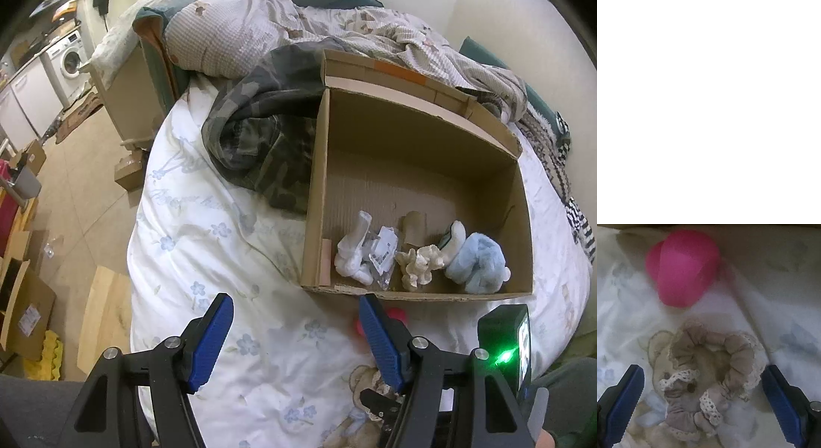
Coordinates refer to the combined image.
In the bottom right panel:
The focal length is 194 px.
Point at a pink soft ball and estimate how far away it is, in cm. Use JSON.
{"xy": [683, 271], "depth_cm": 8.9}
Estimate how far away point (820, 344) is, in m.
0.094
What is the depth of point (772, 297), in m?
0.105
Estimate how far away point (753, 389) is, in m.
0.108
